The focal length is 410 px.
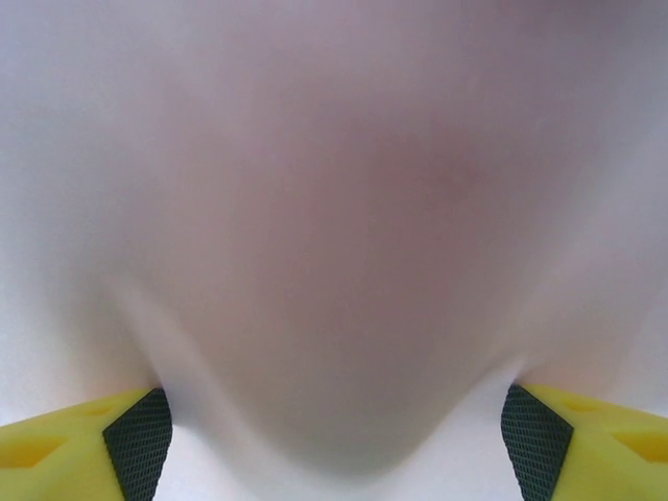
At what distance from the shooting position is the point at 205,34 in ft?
0.186

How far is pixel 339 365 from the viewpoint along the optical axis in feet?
0.289

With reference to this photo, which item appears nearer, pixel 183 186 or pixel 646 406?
pixel 183 186

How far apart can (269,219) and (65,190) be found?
0.114 feet

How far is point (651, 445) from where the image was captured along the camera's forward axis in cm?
6.8

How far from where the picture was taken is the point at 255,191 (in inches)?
2.69

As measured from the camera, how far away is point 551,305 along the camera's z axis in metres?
0.079

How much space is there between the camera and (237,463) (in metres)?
0.106

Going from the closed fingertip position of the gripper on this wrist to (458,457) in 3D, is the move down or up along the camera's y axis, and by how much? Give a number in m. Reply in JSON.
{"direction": "down", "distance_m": 0.017}

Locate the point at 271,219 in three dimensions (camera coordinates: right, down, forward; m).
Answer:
(-0.010, -0.006, 0.071)

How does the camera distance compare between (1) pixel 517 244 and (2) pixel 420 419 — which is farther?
(2) pixel 420 419

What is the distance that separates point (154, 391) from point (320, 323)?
0.039 metres

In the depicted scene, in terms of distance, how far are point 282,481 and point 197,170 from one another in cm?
8.7

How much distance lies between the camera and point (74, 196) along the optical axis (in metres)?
0.069

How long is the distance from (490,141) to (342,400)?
0.063 metres

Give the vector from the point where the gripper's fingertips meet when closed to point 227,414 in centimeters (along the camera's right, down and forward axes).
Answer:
(-2.6, 0.3, 0.4)

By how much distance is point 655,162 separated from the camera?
0.065 metres

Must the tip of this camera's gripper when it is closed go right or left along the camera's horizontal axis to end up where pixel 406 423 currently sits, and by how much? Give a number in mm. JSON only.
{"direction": "right", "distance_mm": 17}

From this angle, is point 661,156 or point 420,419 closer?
point 661,156

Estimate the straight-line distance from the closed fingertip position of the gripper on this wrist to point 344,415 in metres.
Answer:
0.005

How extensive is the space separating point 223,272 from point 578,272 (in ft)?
0.217

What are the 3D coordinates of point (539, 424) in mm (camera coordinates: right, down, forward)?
(40, 33, 78)

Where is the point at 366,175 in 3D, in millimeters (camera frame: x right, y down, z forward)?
(6, -12, 67)

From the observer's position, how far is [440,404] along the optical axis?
0.094 meters
